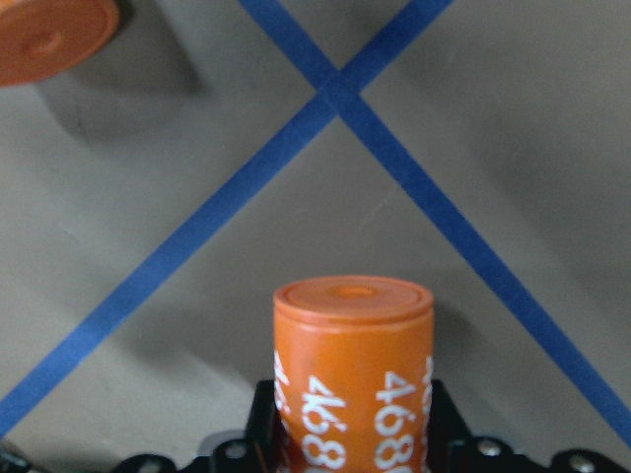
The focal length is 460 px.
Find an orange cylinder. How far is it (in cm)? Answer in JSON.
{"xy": [353, 335], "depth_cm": 11.9}
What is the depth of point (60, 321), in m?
0.160
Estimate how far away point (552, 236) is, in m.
0.170
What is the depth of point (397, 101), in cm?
15.8
